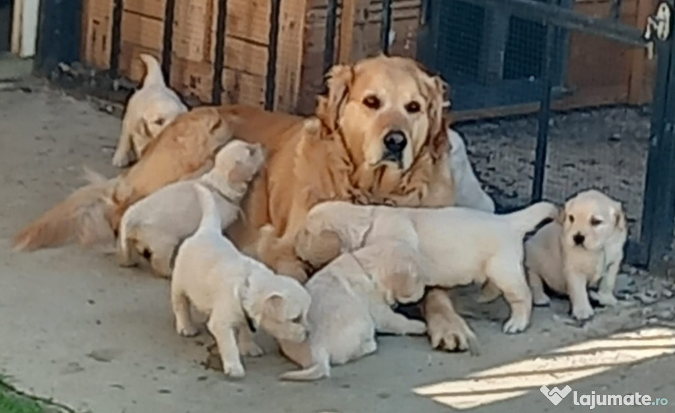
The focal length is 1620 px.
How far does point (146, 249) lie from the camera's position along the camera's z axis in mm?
4750

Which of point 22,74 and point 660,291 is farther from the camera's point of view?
point 22,74

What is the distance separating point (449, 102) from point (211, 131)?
819 millimetres

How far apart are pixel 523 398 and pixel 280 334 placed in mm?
616

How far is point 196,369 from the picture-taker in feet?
13.2

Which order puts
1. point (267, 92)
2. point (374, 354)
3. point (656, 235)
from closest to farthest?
point (374, 354), point (656, 235), point (267, 92)

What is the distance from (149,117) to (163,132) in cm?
43

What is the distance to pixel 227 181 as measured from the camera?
15.5ft

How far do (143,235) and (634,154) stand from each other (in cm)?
242

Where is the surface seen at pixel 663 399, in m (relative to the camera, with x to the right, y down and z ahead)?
(0.80, 0.48, 4.01)

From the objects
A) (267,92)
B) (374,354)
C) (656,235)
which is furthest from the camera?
(267,92)

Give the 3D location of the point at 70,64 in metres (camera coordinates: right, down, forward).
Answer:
(-1.16, -0.62, 7.07)

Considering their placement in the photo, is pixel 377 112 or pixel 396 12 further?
pixel 396 12

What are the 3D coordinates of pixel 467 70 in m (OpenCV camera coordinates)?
(0.52, -0.54, 6.44)

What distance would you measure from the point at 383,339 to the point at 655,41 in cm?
128

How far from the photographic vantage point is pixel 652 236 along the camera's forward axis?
4949 millimetres

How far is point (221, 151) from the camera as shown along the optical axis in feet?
15.8

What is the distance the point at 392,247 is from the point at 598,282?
0.77 m

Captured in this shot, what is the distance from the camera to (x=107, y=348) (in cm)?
415

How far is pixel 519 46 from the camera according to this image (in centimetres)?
653

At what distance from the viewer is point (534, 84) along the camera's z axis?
6602 mm

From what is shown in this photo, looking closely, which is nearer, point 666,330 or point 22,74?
point 666,330

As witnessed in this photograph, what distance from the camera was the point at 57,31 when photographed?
7016 mm
